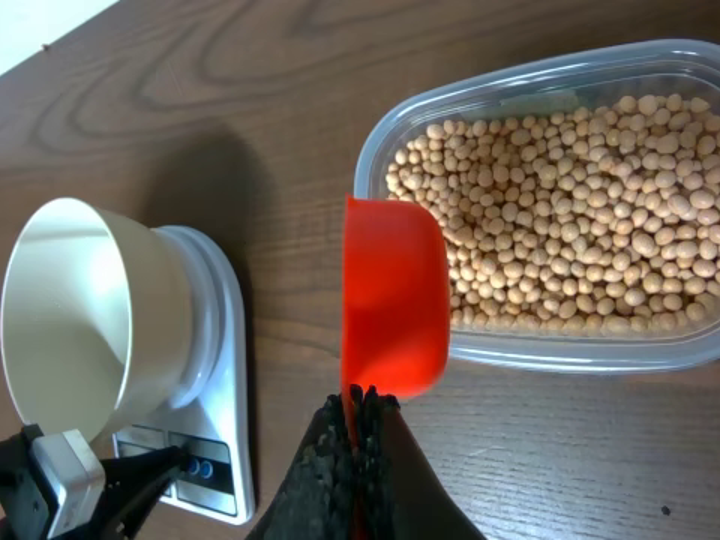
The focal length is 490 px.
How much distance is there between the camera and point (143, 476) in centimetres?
33.5

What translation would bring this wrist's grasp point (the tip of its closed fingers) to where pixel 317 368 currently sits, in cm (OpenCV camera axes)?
(-2.6, 3.2, 23.6)

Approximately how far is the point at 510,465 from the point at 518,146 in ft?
0.55

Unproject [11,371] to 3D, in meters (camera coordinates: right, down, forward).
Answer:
(-0.259, 0.075, 0.351)

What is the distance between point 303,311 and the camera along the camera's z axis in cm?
33.8

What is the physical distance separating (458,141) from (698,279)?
11.0 centimetres

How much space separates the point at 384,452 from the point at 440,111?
18.1 centimetres

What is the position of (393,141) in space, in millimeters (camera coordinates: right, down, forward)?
(16, -61, 230)

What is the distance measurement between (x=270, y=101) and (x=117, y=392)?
255mm

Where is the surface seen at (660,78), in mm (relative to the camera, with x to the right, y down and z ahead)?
(110, -70, 180)

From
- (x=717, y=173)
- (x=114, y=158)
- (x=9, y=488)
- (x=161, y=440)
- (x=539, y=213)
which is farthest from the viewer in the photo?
(x=114, y=158)

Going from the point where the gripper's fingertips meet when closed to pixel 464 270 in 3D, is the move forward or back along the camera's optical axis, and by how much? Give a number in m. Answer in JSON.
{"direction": "forward", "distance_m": 0.126}

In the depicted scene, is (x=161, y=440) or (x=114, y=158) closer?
(x=161, y=440)

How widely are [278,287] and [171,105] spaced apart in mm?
201

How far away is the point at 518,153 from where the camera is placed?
0.21 m

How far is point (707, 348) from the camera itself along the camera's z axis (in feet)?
0.55

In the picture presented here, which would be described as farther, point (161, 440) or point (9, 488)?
point (161, 440)

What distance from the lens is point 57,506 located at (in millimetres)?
244

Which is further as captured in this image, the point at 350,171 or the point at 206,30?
the point at 206,30

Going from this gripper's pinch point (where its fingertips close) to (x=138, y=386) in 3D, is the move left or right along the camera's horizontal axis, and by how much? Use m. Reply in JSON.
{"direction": "left", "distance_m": 0.129}

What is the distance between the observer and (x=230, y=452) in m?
0.34

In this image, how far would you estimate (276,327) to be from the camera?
35.1cm

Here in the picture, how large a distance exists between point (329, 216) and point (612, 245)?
0.18m

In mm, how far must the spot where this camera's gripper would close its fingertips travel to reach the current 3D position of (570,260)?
145

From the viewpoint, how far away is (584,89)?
0.636 ft

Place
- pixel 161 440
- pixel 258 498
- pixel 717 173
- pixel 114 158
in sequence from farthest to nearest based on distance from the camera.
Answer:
pixel 114 158
pixel 161 440
pixel 258 498
pixel 717 173

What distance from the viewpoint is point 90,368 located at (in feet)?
1.25
